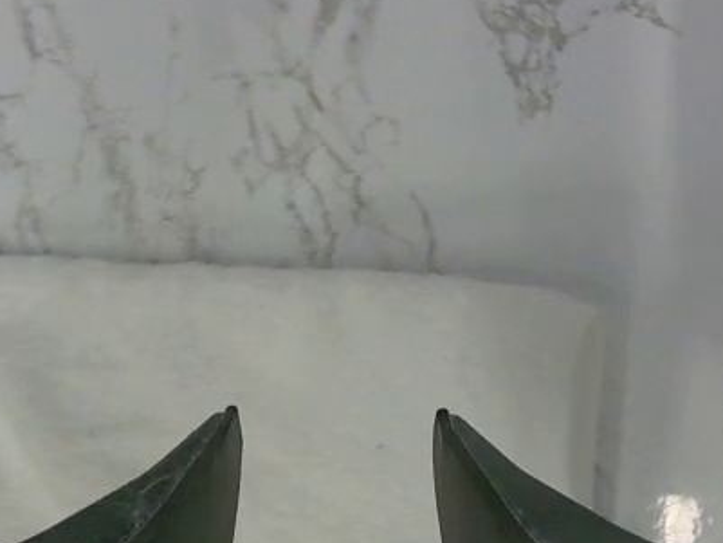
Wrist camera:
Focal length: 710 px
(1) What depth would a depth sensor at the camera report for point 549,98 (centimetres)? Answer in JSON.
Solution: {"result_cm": 25.3}
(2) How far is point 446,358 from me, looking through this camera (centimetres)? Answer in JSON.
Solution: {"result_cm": 25.5}
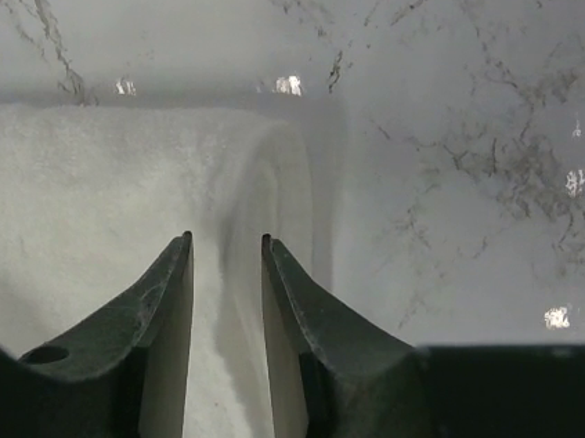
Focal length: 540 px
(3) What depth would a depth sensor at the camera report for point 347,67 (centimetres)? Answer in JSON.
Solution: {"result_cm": 17.1}
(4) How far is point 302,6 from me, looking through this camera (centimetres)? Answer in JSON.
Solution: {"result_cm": 17.0}
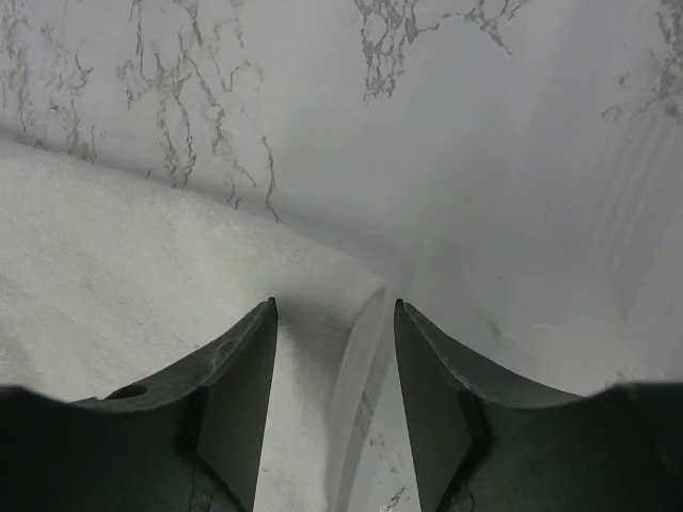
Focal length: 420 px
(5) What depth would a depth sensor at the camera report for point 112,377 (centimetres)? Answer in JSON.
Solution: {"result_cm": 19.0}
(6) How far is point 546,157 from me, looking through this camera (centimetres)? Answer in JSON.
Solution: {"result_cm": 15.6}
